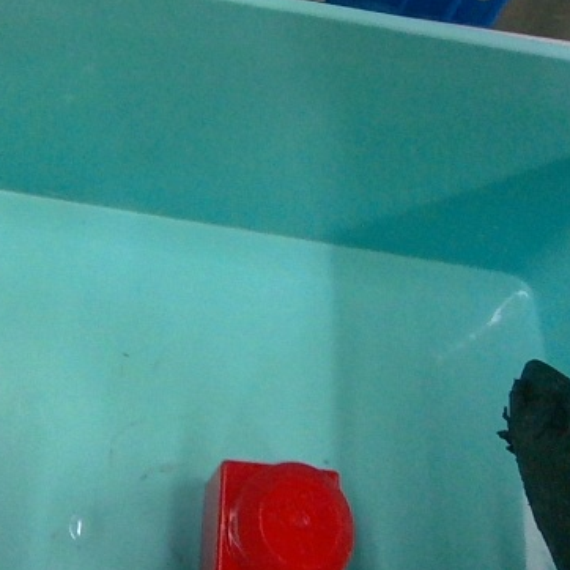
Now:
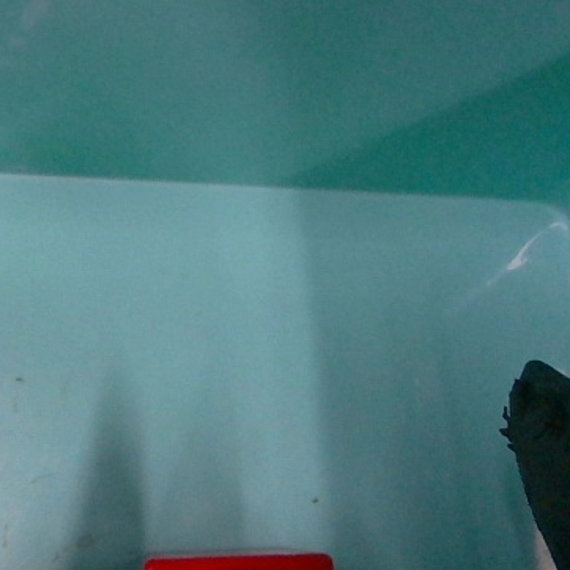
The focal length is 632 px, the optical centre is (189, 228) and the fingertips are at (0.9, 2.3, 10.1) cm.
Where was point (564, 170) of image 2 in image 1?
[528, 252]
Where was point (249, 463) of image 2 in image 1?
[282, 431]
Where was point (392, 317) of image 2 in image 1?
[395, 345]
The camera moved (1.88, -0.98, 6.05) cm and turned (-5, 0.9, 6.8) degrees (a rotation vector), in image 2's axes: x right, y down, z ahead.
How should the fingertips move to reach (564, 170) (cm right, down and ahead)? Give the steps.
Match in image 1: (528, 252)
Lens distortion: small
With the camera's turn undone = (528, 252) rotated by (5, -0.9, -6.8) degrees = (514, 157)
Parallax in x = 514 − 564 = -50 px
Pixels from centre = 514 − 189 = 325 px
Depth = (focal length × move right − pixels from centre × move ahead) ÷ parallax = (632 × 1.88 − 325 × 6.05) ÷ (-50) = (1188.16 − 1966.25) ÷ (-50) = -778.09 ÷ (-50) = 15.6 cm
Right of the camera ≈ 9.4 cm
Down from the camera ≈ -1.5 cm
Offset = (right, down, depth) − fingertips = (9.4, -1.5, 15.6) − (0.9, 2.3, 10.1) = (8.5, -3.8, 5.5) cm
Between the fingers? no
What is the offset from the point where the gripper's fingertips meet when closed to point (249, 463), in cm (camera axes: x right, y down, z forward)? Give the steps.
Match in image 1: (282, 431)
Lens distortion: small
With the camera's turn undone = (282, 431) rotated by (5, -0.9, -6.8) degrees = (289, 360)
Parallax in y = 360 − 463 = -103 px
Pixels from centre = 360 − 228 = 132 px
Depth = (focal length × move down − pixels from centre × move ahead) ÷ parallax = (632 × (-0.98) − 132 × 6.05) ÷ (-103) = (-619.36 − 798.6) ÷ (-103) = -1417.96 ÷ (-103) = 13.8 cm
Right of the camera = (x − centre x) × depth ÷ focal length = (249 − 189) × 13.8 ÷ 632 = 1.3 cm
Down from the camera = (y − centre y) × depth ÷ focal length = (463 − 228) × 13.8 ÷ 632 = 5.1 cm
Offset = (right, down, depth) − fingertips = (1.3, 5.1, 13.8) − (0.9, 2.3, 10.1) = (0.4, 2.8, 3.7) cm
Between the fingers? no
